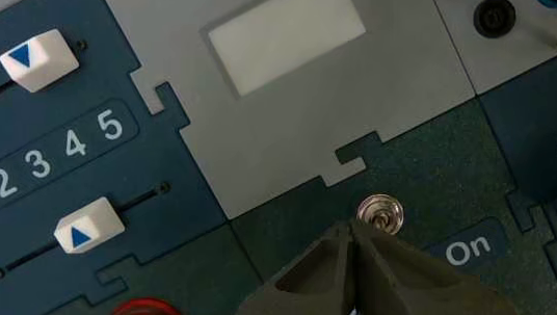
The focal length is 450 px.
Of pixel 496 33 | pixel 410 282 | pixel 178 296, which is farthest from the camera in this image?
pixel 178 296

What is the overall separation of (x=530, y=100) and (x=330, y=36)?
0.242 feet

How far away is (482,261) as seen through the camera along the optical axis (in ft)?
0.527

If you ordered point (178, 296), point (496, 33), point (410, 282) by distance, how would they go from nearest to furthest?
point (410, 282) → point (496, 33) → point (178, 296)

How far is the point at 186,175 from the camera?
0.164 meters

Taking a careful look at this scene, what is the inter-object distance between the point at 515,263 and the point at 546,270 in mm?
12

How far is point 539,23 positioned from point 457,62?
31 mm

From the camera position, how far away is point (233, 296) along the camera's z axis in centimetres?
17.0

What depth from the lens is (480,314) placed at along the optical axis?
0.241 feet

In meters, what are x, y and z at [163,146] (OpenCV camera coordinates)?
(-0.040, -0.004, 0.163)

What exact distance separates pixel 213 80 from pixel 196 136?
2.0 centimetres

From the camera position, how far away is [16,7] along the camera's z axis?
15.9 cm

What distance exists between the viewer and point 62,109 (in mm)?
163

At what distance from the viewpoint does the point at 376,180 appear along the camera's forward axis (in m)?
0.159

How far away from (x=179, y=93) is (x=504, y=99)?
0.372 ft

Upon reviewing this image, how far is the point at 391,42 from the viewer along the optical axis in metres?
0.152

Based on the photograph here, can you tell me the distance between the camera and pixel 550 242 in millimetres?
158

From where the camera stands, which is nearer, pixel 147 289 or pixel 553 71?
pixel 553 71

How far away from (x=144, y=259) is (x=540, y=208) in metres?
0.146

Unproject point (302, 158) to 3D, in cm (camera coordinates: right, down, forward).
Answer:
(0.9, 0.0, 16.0)

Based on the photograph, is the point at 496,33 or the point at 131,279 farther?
the point at 131,279

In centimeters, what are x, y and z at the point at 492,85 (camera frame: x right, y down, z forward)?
(7.5, -2.5, 15.1)
